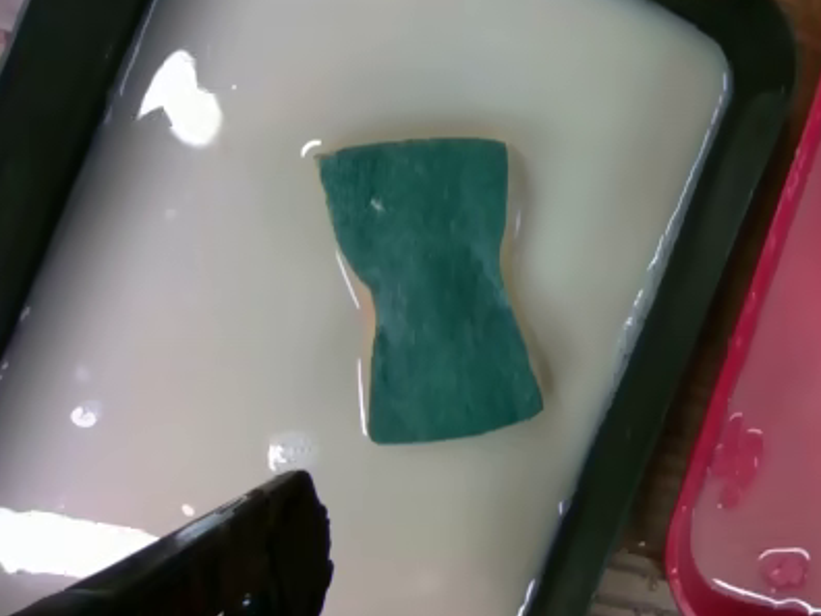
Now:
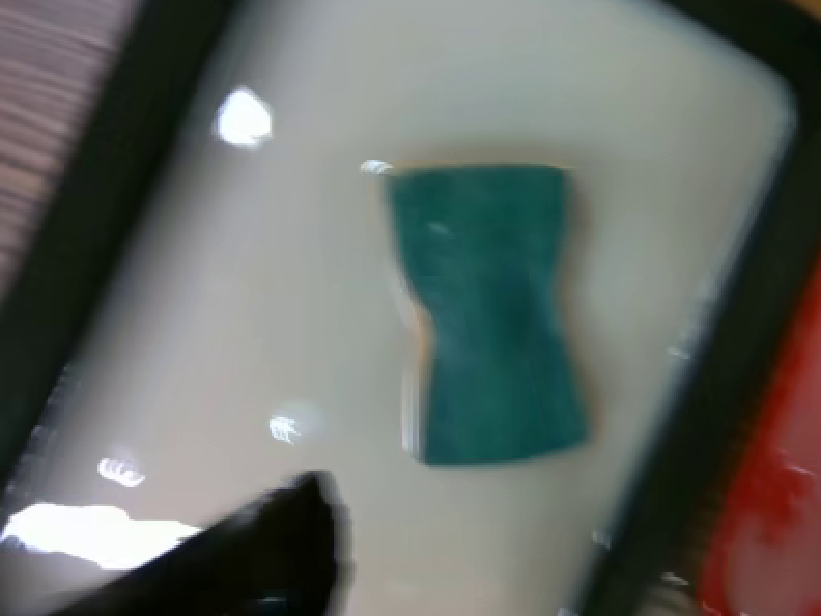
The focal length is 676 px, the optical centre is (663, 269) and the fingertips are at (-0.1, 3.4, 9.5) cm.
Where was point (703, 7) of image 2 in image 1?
out of view
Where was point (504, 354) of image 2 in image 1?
[452, 328]
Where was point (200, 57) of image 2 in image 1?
[122, 39]
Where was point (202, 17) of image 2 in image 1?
out of view
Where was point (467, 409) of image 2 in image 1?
[419, 385]
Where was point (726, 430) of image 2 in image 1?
[680, 395]
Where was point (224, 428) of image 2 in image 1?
[174, 420]
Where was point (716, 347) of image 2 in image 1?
[666, 314]
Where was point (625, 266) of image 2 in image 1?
[572, 238]
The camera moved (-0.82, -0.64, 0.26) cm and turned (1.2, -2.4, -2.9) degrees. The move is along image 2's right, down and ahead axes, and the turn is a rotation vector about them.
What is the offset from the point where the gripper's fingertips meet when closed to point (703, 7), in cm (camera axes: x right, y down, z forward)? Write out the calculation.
In image 1: out of view, so can't triangulate
Estimated depth ≈ 22.4 cm
Right of the camera = (x − centre x) × depth ÷ focal length = (703 − 663) × 22.4 ÷ 676 = 1.3 cm
Down from the camera = (y − centre y) × depth ÷ focal length = (7 − 269) × 22.4 ÷ 676 = -8.7 cm
Offset = (right, down, depth) − fingertips = (1.3, -8.7, 22.4) − (-0.1, 3.4, 9.5) = (1.4, -12.1, 12.9) cm
Between the fingers? no
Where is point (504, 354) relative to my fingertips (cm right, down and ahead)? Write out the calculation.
In image 1: (452, 328)
Lens distortion: small
Corrected for the turn = (452, 328) rotated by (-1.2, 2.4, 2.9) degrees = (479, 332)
Disparity in x = 479 − 504 = -25 px
Pixels from centre = 479 − 663 = -184 px
Depth = (focal length × move right − pixels from centre × move ahead) ÷ disparity = (676 × (-0.82) − (-184) × 0.26) ÷ (-25) = (-554.32 − (-47.84)) ÷ (-25) = -506.48 ÷ (-25) = 20.3 cm
Right of the camera = (x − centre x) × depth ÷ focal length = (504 − 663) × 20.3 ÷ 676 = -4.8 cm
Down from the camera = (y − centre y) × depth ÷ focal length = (354 − 269) × 20.3 ÷ 676 = 2.6 cm
Offset = (right, down, depth) − fingertips = (-4.8, 2.6, 20.3) − (-0.1, 3.4, 9.5) = (-4.7, -0.8, 10.8) cm
Between the fingers? no
